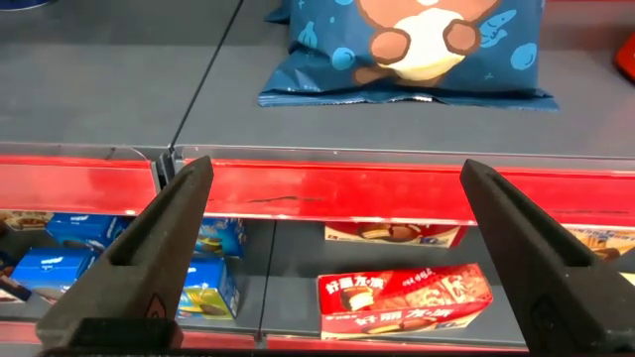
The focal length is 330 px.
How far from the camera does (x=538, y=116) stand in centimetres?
22.7

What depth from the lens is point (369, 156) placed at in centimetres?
20.7

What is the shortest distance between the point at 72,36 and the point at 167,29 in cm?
8.8

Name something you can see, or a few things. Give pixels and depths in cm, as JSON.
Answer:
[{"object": "red carton", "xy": [402, 293], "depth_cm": 46.3}, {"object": "blue bear bag", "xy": [407, 45], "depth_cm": 19.8}]

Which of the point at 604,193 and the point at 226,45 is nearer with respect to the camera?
the point at 604,193

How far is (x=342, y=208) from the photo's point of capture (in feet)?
0.714

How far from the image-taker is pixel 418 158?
20.5 cm

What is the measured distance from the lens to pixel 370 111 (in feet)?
0.763

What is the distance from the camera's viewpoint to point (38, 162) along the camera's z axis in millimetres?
213

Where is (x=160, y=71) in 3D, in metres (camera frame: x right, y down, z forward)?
(-0.129, -0.089, 0.267)

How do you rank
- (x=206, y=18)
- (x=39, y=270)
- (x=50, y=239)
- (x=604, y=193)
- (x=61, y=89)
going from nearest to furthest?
(x=604, y=193) → (x=61, y=89) → (x=206, y=18) → (x=39, y=270) → (x=50, y=239)

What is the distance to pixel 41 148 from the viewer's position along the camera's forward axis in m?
0.216

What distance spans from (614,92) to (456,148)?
0.487 ft

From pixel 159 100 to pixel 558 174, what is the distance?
0.915 ft

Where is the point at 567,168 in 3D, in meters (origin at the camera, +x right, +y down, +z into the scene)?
(0.157, -0.006, 0.200)

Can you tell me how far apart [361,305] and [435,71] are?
348 mm

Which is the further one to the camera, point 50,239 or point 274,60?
point 50,239

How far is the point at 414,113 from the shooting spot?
23.1cm
